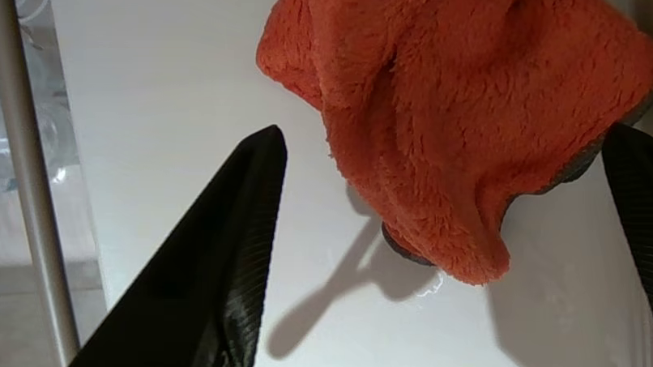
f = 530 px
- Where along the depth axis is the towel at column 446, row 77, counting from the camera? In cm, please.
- About 14.6 centimetres.
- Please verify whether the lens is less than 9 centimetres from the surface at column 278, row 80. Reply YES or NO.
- NO
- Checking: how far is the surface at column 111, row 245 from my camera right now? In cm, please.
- Around 24.0 centimetres.
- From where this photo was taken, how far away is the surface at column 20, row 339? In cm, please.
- It's 128.4 centimetres away.
